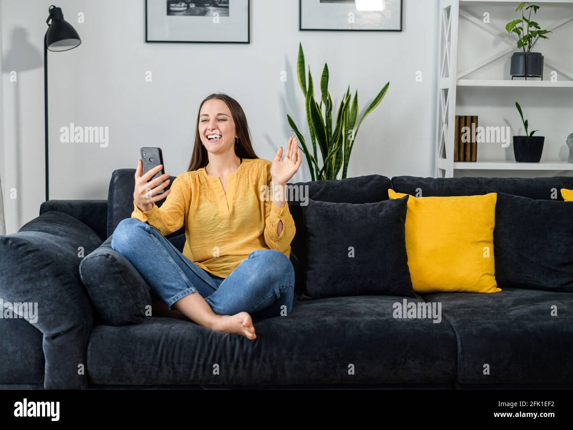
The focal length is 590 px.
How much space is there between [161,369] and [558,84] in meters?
2.53

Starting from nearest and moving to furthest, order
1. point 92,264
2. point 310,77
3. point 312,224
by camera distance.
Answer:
1. point 92,264
2. point 312,224
3. point 310,77

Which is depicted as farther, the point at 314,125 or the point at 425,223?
the point at 314,125

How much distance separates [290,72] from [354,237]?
4.69 feet

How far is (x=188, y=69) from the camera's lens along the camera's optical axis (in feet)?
10.8

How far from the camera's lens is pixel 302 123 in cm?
337

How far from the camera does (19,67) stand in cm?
324

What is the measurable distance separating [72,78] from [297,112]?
126 centimetres

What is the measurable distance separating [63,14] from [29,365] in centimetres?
216

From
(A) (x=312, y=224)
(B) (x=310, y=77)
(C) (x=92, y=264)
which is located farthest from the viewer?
(B) (x=310, y=77)

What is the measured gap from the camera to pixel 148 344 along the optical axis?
1794 mm

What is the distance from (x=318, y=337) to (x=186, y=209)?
0.71 metres

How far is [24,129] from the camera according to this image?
10.8ft

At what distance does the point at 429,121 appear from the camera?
3.40 meters

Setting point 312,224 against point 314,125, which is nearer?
point 312,224

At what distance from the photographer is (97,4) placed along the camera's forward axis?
3.23 m

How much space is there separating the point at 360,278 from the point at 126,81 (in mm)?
1867

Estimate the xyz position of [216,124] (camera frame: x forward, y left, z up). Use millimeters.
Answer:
(2210, 262, 339)

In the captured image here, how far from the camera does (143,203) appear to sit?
6.50ft

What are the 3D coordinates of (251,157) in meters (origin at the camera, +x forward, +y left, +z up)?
(2.34, 0.14, 0.23)

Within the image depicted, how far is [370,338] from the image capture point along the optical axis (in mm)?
1843

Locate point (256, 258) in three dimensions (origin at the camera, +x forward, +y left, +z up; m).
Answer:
(1.87, 0.10, -0.14)

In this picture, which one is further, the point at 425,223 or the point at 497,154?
the point at 497,154
